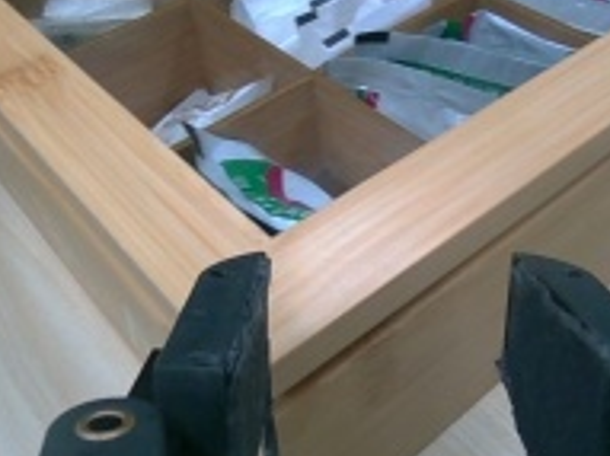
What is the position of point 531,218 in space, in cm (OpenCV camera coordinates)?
(5.3, -0.2, 16.2)

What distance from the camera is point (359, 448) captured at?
168 millimetres

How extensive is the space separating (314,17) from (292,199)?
8.5 centimetres

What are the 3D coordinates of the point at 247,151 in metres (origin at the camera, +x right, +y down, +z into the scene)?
(-0.015, -0.021, 0.190)

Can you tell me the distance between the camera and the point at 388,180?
150 millimetres

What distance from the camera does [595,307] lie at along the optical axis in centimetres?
8.0

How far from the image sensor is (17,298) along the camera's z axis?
0.847ft

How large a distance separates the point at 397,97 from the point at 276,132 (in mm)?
37

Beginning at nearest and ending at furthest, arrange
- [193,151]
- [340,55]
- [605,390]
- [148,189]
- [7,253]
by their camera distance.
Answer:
[605,390] → [148,189] → [193,151] → [340,55] → [7,253]

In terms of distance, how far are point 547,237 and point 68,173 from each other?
11.6 cm

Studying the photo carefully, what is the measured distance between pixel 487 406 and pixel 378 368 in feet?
0.25

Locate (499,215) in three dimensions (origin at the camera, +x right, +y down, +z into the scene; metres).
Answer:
(0.041, -0.003, 0.146)

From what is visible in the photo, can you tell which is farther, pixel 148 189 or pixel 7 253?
pixel 7 253

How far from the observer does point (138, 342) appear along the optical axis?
0.21 meters

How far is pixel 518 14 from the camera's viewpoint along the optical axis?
220mm

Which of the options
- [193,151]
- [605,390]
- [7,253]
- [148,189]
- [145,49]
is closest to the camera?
[605,390]

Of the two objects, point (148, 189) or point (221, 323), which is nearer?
point (221, 323)

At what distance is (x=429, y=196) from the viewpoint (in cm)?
14.6

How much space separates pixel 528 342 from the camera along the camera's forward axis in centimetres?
9.0

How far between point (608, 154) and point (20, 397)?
193 millimetres

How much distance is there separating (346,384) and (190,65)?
0.16 meters

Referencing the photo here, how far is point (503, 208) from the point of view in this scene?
14.6 cm

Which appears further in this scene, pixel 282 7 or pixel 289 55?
pixel 282 7
